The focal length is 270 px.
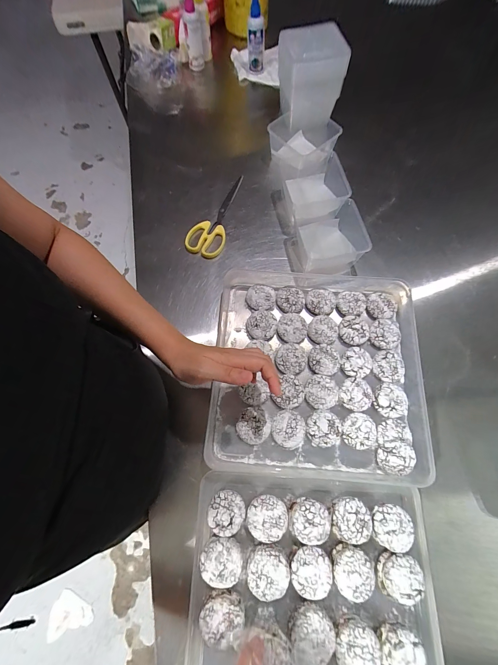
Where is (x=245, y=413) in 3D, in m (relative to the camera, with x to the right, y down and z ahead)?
(-0.005, 0.117, 0.394)

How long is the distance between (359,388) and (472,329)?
1355 mm

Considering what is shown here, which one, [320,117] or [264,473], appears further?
[320,117]

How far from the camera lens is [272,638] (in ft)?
0.947

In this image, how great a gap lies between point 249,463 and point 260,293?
10.27 inches

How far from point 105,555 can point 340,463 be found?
1.115 meters

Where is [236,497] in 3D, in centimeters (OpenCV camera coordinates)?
(-1.6, 21.3, 34.9)

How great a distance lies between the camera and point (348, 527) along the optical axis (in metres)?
0.336

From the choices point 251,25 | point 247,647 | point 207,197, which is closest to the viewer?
point 247,647

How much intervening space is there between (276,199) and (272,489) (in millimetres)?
517

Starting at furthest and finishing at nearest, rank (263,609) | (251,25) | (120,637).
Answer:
(120,637), (251,25), (263,609)

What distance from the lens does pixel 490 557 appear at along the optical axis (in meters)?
0.346

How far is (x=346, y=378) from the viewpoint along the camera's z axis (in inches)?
16.44

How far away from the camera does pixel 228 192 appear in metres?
0.545

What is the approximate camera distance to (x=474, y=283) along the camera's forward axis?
52.72 inches

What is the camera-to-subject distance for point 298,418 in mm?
393

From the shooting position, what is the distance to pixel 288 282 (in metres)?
0.467

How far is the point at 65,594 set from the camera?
38.15 inches

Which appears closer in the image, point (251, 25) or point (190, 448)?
point (190, 448)

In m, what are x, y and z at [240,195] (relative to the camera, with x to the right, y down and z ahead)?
(-0.018, -0.274, 0.544)

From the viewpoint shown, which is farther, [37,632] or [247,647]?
[37,632]

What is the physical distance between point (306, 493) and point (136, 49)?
996 mm

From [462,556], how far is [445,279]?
1.649 m
